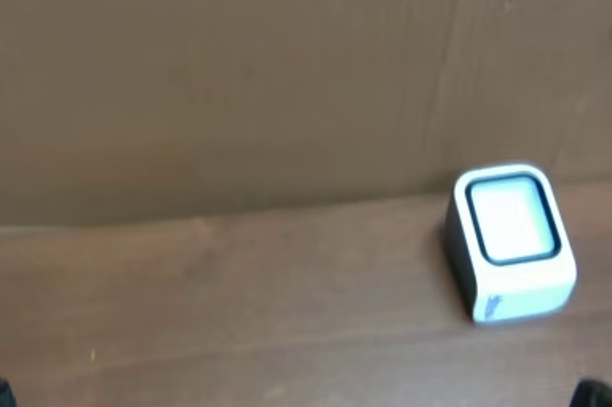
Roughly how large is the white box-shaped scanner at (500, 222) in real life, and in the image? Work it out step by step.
True size ~ 14.3 cm
Edge pixels: (484, 168), (528, 316)
Size in the image = sqrt((528 - 484)**2 + (316 - 168)**2) = 154 px
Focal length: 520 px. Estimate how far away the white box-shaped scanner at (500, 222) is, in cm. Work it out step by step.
Depth = focal length * true size / size in the image = 520 * 14.3 / 154 = 48.3 cm
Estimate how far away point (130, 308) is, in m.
0.53
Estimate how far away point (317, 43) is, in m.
0.44
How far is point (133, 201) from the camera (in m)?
0.61
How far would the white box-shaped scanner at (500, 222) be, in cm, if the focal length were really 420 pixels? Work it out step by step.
Depth = focal length * true size / size in the image = 420 * 14.3 / 154 = 39.0 cm
